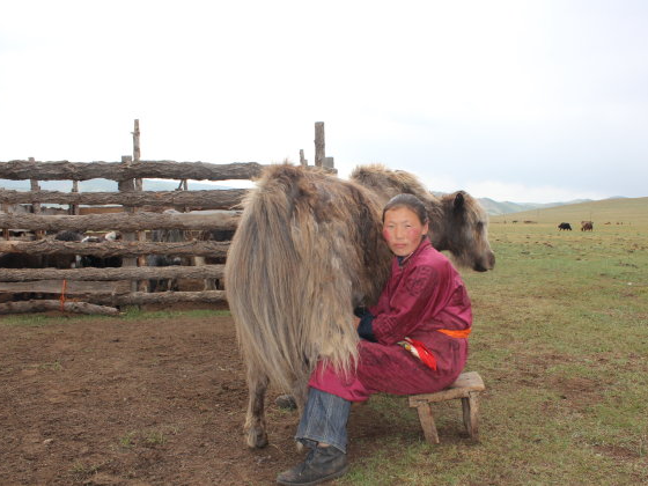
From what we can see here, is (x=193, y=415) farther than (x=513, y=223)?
No

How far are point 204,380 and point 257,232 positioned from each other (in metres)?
2.27

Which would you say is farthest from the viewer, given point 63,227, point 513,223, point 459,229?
point 513,223

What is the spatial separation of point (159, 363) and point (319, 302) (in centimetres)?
288

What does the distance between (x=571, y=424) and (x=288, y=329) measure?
2.15 m

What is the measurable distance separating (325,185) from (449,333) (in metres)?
1.18

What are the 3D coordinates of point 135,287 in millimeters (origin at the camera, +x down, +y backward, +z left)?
(680, -7516, 2867)

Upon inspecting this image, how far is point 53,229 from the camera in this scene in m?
7.39

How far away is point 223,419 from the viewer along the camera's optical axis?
363 cm

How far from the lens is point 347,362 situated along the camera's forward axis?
269 centimetres

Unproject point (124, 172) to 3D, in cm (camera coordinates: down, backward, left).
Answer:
(-103, -722, 292)

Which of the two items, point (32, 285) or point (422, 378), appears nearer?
point (422, 378)

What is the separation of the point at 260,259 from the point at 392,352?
3.08 feet

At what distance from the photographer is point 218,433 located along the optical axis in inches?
134

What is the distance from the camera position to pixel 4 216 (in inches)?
292

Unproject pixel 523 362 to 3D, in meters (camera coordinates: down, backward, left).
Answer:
(1.19, -4.79, -1.98)

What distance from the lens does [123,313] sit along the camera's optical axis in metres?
7.23

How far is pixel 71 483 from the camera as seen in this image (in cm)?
278

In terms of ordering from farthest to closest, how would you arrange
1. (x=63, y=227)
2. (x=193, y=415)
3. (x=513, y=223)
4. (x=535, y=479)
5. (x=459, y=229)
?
(x=513, y=223), (x=63, y=227), (x=459, y=229), (x=193, y=415), (x=535, y=479)

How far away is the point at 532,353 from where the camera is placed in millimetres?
5074

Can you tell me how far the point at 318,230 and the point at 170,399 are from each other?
2.18m

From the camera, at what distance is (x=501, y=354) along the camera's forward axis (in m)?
5.06

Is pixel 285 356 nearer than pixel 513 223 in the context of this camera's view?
Yes
